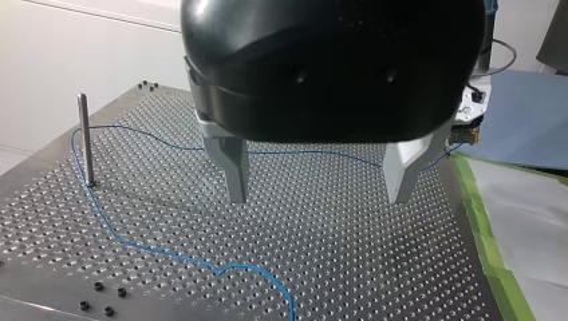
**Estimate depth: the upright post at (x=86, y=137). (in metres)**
I'd say 0.624 m.

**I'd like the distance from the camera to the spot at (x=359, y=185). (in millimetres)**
The camera is 819 mm from the spot at (x=359, y=185).

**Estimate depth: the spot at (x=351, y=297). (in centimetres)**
The spot at (x=351, y=297) sits about 55.7 cm away.

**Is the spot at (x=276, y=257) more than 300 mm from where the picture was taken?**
Yep

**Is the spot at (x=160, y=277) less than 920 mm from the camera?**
Yep

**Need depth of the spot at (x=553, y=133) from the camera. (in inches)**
Looks like 44.6 in.

